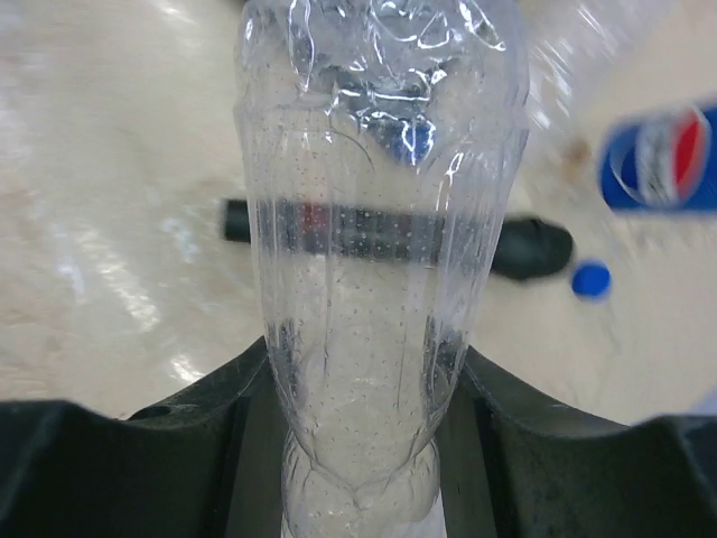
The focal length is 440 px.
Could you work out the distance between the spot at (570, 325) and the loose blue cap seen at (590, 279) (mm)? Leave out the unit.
41
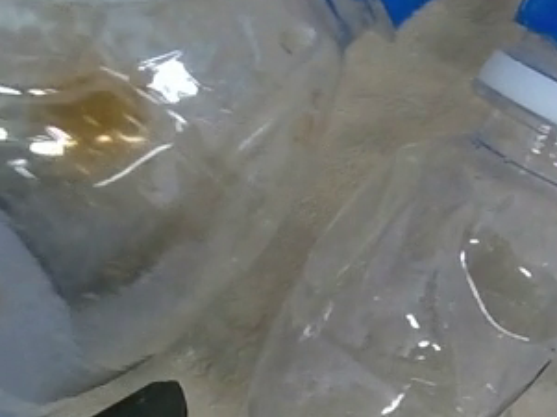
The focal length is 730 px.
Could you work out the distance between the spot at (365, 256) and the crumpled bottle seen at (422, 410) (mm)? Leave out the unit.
42
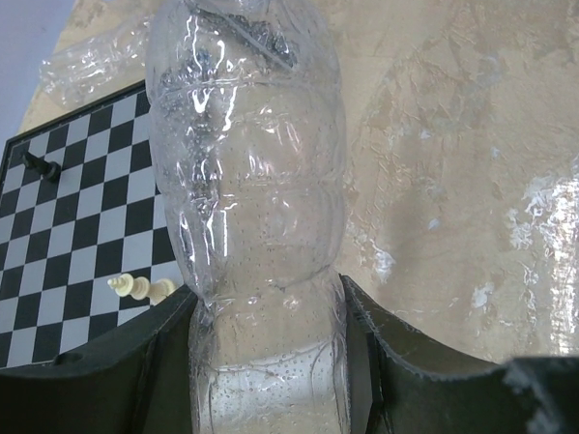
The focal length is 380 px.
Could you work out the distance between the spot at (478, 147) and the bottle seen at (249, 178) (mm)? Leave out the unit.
252
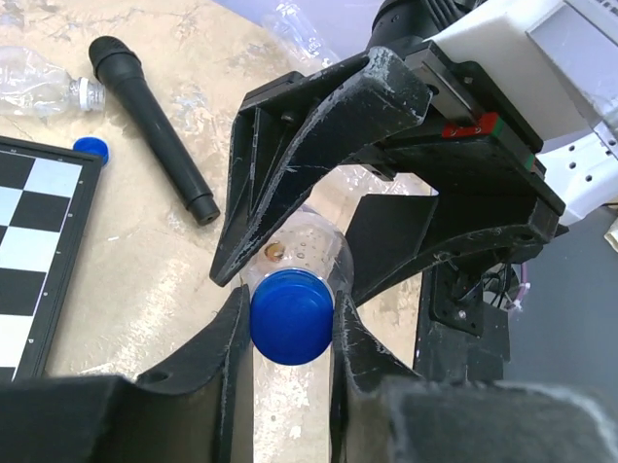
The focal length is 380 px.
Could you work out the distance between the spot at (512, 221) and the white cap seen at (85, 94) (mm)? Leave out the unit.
399
